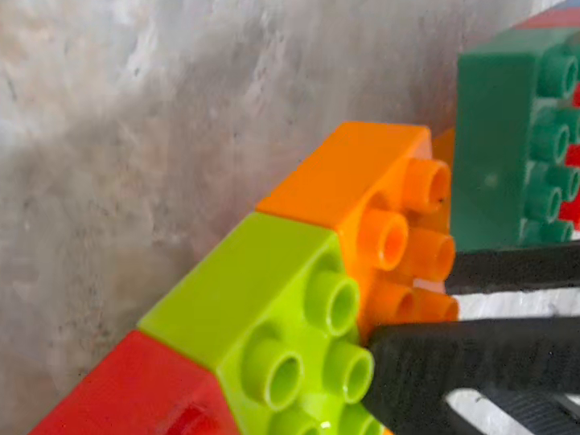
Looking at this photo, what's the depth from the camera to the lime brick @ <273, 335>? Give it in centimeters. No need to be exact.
Approximately 9 centimeters.
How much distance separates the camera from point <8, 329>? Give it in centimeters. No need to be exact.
Approximately 8 centimeters.
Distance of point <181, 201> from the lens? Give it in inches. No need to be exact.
Approximately 4 inches.
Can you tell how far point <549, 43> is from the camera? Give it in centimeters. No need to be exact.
Approximately 16 centimeters.
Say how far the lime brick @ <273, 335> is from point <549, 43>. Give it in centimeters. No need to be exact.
Approximately 12 centimeters.
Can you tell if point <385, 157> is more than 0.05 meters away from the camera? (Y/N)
Y.
